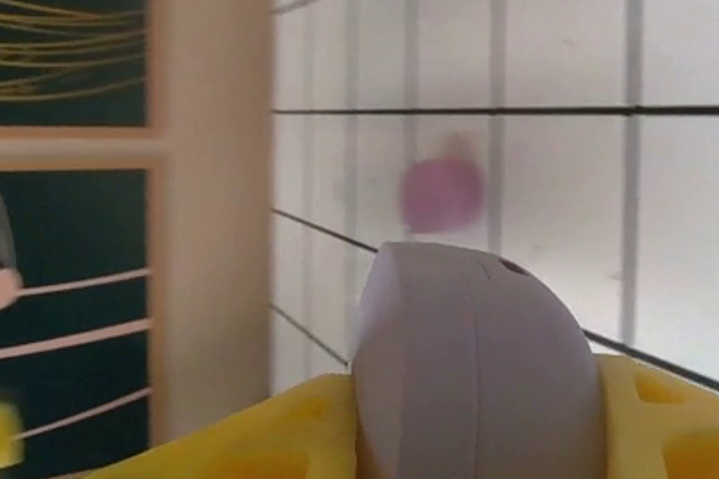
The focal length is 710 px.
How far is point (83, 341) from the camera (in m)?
0.711
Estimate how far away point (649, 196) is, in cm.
28.5
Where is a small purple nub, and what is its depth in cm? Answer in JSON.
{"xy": [441, 192], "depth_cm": 38.3}
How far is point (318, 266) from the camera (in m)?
0.616
